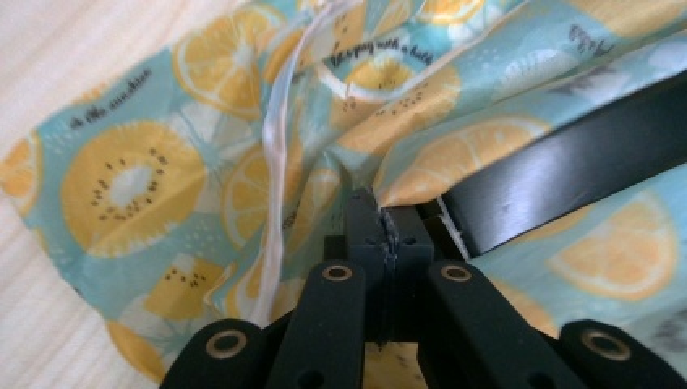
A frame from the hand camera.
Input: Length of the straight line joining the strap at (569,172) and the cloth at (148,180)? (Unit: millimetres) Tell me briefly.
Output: As the crow flies, the strap at (569,172) to the cloth at (148,180) is 131 mm.
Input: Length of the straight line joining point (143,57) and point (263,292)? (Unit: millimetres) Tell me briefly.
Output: As the crow flies, point (143,57) to point (263,292) is 121 mm.
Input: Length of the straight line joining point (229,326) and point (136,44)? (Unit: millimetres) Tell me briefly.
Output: As the crow flies, point (229,326) to point (136,44) is 147 mm.
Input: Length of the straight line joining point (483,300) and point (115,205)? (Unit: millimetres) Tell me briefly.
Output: As the crow flies, point (483,300) to point (115,205) is 113 mm.
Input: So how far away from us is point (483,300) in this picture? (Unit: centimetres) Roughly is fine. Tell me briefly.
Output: The distance from the camera to point (483,300) is 6 cm.
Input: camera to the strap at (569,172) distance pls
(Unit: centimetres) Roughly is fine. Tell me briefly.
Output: The camera sees the strap at (569,172) at a depth of 10 cm.
